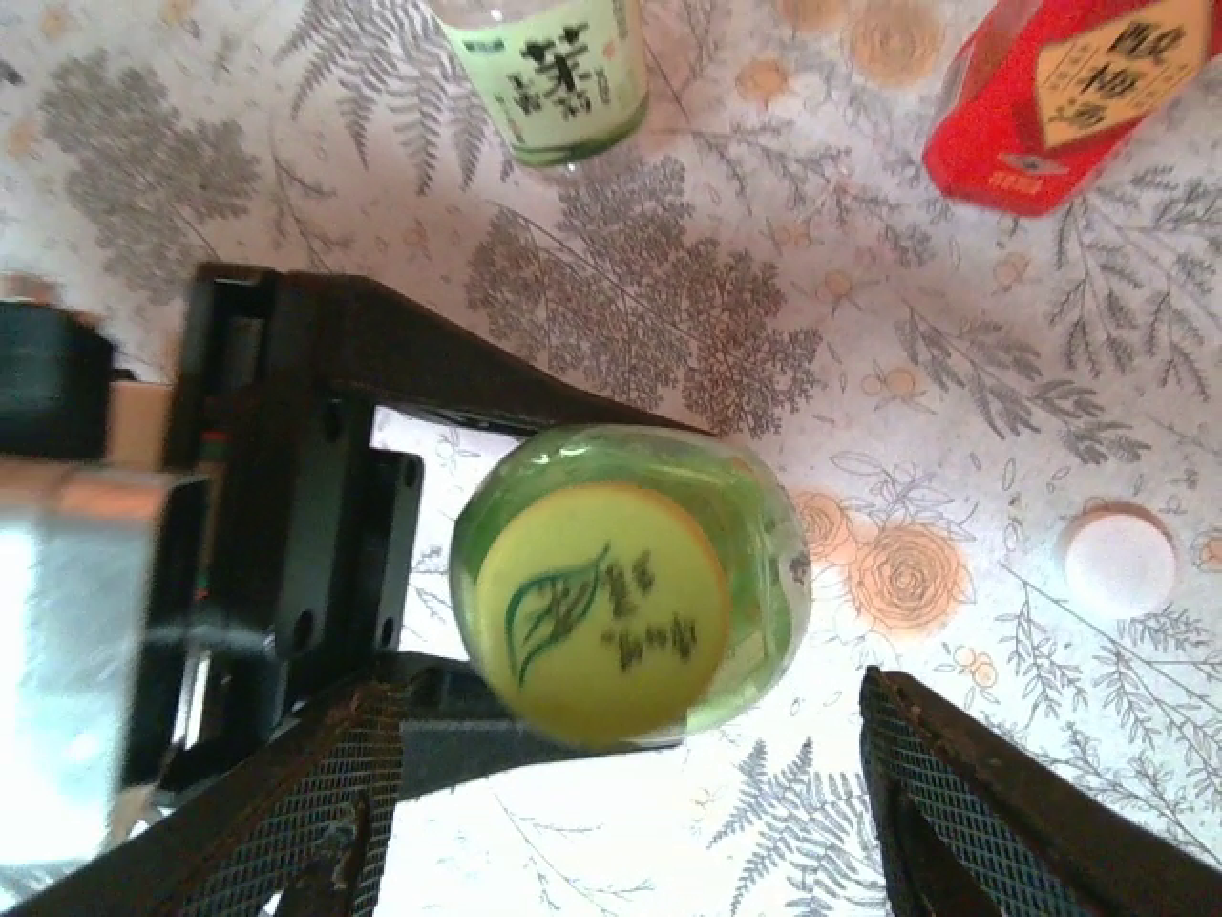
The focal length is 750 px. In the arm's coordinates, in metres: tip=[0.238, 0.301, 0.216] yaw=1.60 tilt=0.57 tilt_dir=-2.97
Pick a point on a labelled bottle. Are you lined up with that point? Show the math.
Labelled bottle: pixel (545, 69)
Spot straight below the gripper: (675, 591)
Offset right in the picture ~ -0.032 m
Offset up in the picture ~ 0.164 m
Picture right, in the arm's axes = (cos(yaw), sin(yaw)) = (cos(1.60), sin(1.60)) = (-0.029, 1.000)
Picture up, in the arm's axes = (-sin(yaw), cos(yaw)) = (-1.000, -0.029)
Move = offset right * picture right + offset up * picture up = -0.032 * (-0.029, 1.000) + 0.164 * (-1.000, -0.029) = (-0.163, -0.037) m
Target = tip + move = (0.238, 0.301) + (-0.163, -0.037) = (0.075, 0.264) m
Length of the move = sqrt((-0.163)**2 + (-0.037)**2) = 0.167 m
Lined up (within 0.02 m)? 0.167 >= 0.02, so no
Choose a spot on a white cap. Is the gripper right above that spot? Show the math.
White cap: pixel (1116, 558)
Spot straight below the gripper: (675, 591)
Offset right in the picture ~ 0.164 m
Offset up in the picture ~ 0.010 m
Picture right, in the arm's axes = (cos(yaw), sin(yaw)) = (cos(1.60), sin(1.60)) = (-0.029, 1.000)
Picture up, in the arm's axes = (-sin(yaw), cos(yaw)) = (-1.000, -0.029)
Move = offset right * picture right + offset up * picture up = 0.164 * (-0.029, 1.000) + 0.010 * (-1.000, -0.029) = (-0.015, 0.164) m
Target = tip + move = (0.238, 0.301) + (-0.015, 0.164) = (0.223, 0.465) m
Length of the move = sqrt((-0.015)**2 + 0.164**2) = 0.165 m
Lined up (within 0.02 m)? 0.165 >= 0.02, so no
